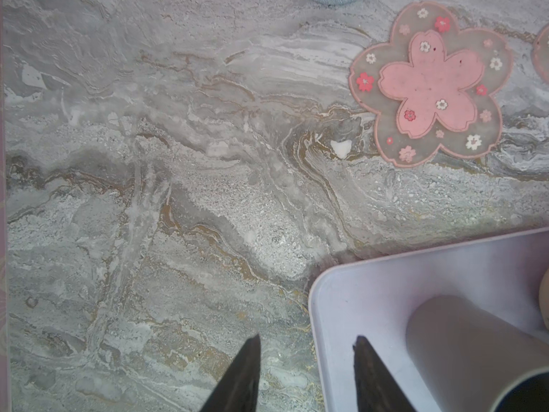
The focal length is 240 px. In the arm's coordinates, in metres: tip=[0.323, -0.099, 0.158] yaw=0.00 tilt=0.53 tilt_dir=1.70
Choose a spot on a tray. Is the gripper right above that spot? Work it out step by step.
Tray: pixel (365, 296)
Going straight down, the gripper lands at: (315, 274)
Gap right in the image: about 0.049 m
Gap up in the image: about -0.019 m
Image right, in the arm's axes = (cos(yaw), sin(yaw)) = (cos(0.00), sin(0.00)) = (1.000, 0.000)
Image up, in the arm's axes = (-sin(yaw), cos(yaw)) = (0.000, 1.000)
Move = gap right * image right + gap up * image up = 0.049 * (1.000, 0.000) + (-0.019) * (0.000, 1.000) = (0.049, -0.019) m
New position = tip + move = (0.323, -0.099) + (0.049, -0.019) = (0.372, -0.118) m
Distance to move = sqrt(0.049^2 + (-0.019)^2) = 0.053 m
Lined up (within 0.02 m)? 0.053 >= 0.02, so no
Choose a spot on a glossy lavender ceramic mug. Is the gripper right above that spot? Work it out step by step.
Glossy lavender ceramic mug: pixel (502, 382)
Going straight down, the gripper lands at: (315, 274)
Gap right in the image: about 0.097 m
Gap up in the image: about -0.028 m
Image right, in the arm's axes = (cos(yaw), sin(yaw)) = (cos(0.00), sin(0.00)) = (1.000, 0.000)
Image up, in the arm's axes = (-sin(yaw), cos(yaw)) = (0.000, 1.000)
Move = gap right * image right + gap up * image up = 0.097 * (1.000, 0.000) + (-0.028) * (0.000, 1.000) = (0.097, -0.028) m
New position = tip + move = (0.323, -0.099) + (0.097, -0.028) = (0.420, -0.127) m
Distance to move = sqrt(0.097^2 + (-0.028)^2) = 0.101 m
Lined up (within 0.02 m)? 0.101 >= 0.02, so no
